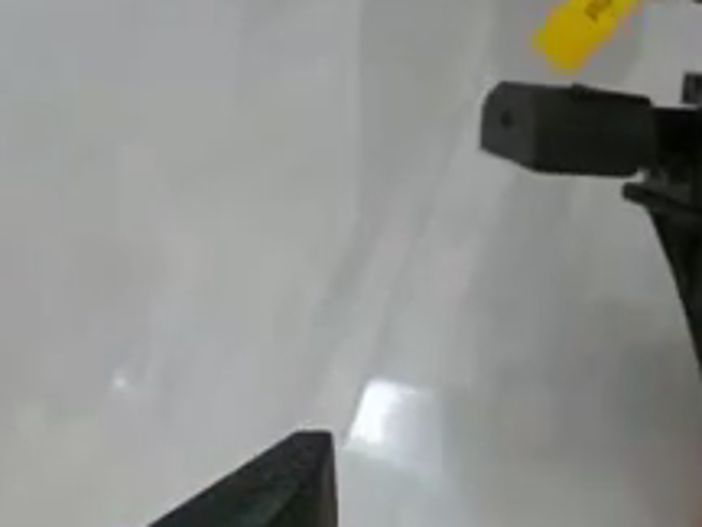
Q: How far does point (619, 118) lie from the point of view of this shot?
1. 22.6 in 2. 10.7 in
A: 2.
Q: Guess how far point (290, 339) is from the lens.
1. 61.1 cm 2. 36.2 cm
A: 2.
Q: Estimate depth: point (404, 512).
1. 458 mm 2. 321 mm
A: 2.
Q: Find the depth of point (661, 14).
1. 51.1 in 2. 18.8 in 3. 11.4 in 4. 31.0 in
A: 2.
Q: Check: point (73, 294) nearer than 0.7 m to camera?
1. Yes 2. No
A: 1.
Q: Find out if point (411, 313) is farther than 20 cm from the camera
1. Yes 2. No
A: 1.
